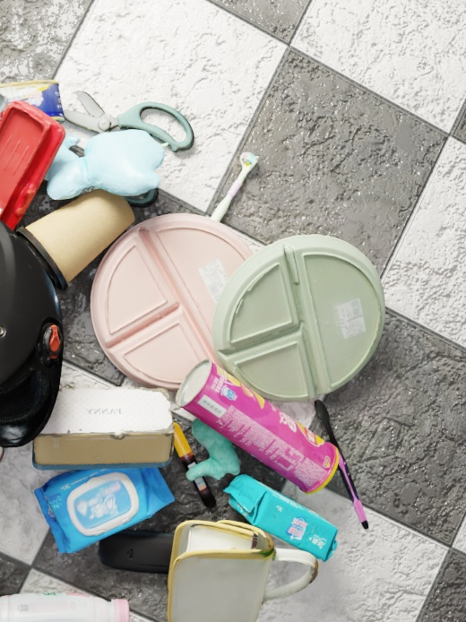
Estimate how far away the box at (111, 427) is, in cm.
99.7
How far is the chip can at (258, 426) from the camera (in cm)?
102.5
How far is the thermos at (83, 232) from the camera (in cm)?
100.3
